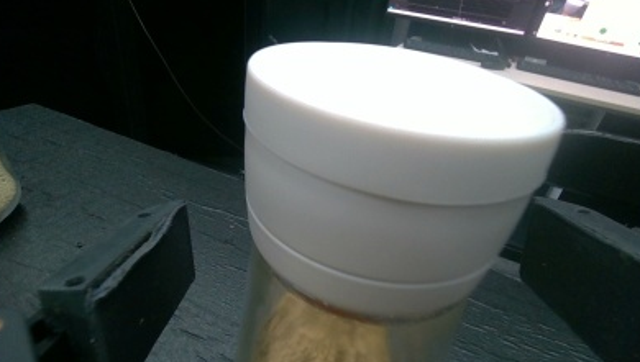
Operator: Find the distance between pixel (552, 356) and the camera. (Unit: cm) Answer in JSON.
Robot: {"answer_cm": 33.3}
Operator: Estimate depth: pixel (100, 146). (Unit: cm) Answer in JSON.
Robot: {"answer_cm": 53.9}
Operator: How far is pixel (100, 146) to pixel (586, 41) in cm? Answer in JSON.
Robot: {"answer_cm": 225.6}
Operator: pixel (220, 213) vs pixel (586, 41), which is further away
Answer in JSON.
Robot: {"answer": "pixel (586, 41)"}
Operator: Find the depth of pixel (141, 161). (Unit: cm) Answer in JSON.
Robot: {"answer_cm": 52.1}
Operator: Depth of pixel (253, 31) from the viewer in cm? Answer in JSON.
Robot: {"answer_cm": 163.1}
Operator: What's the z-distance of pixel (217, 153) from the camera in cm? Answer in JSON.
Robot: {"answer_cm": 184.3}
